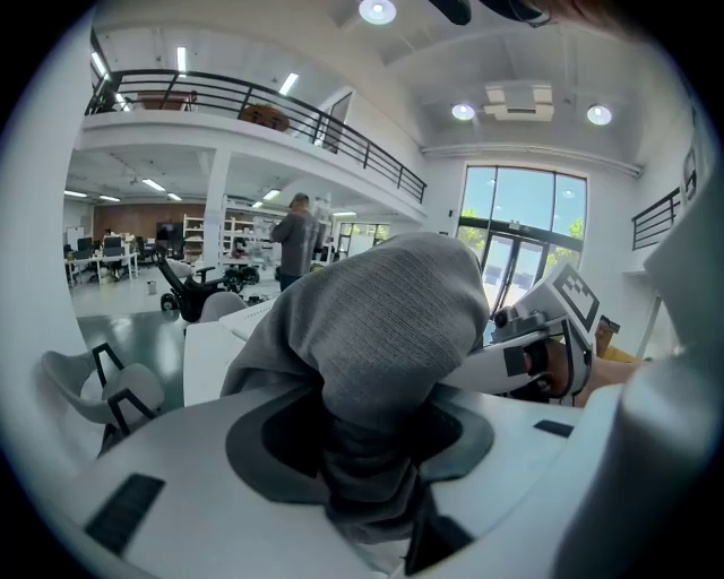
Query: the spot at (299, 271) vs the spot at (424, 170), which is further away
Result: the spot at (424, 170)
Query: Please estimate how far the person @ (298, 238) lies from the spot at (424, 170).
Result: about 5.6 m
Query: distance from camera to the person @ (298, 238)?
Result: about 1.6 m
Query: 2 m — is the spot at (256, 262) closer than that to the camera? (yes/no)
Result: no
Query: does the spot at (492, 264) exceed 9.3 m in distance from the camera
(yes/no)
Result: no
